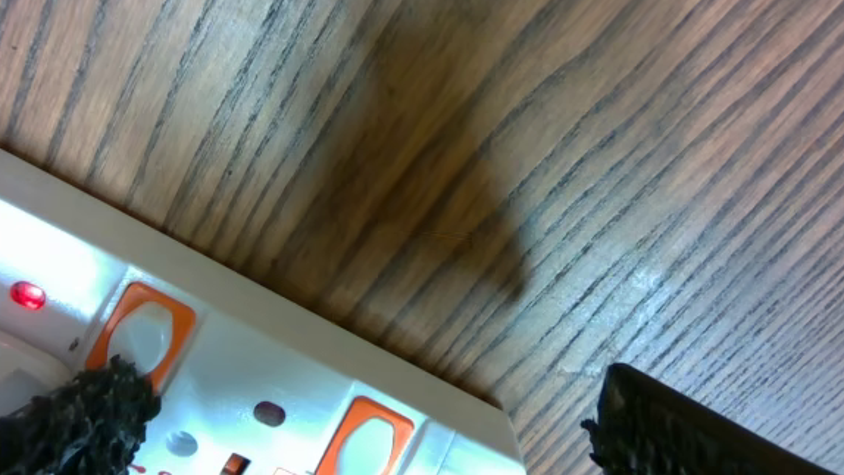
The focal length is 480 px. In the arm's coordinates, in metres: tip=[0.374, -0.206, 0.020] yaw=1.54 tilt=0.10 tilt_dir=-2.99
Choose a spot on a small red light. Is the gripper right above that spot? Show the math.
Small red light: pixel (27, 293)
Going straight down, the gripper lands at: (375, 312)
Error right in the image ≈ -0.070 m
Error up in the image ≈ 0.018 m
Image right, in the arm's axes = (cos(yaw), sin(yaw)) = (cos(1.54), sin(1.54)) = (0.031, 1.000)
Image up, in the arm's axes = (-sin(yaw), cos(yaw)) = (-1.000, 0.031)
Move = error right × image right + error up × image up = -0.070 × (0.031, 1.000) + 0.018 × (-1.000, 0.031) = (-0.020, -0.069) m
Target = tip + move = (0.374, -0.206) + (-0.020, -0.069) = (0.354, -0.275) m
Length of the move = √((-0.020)² + (-0.069)²) = 0.072 m
Lined up (within 0.02 m)? 0.072 ≥ 0.02, so no
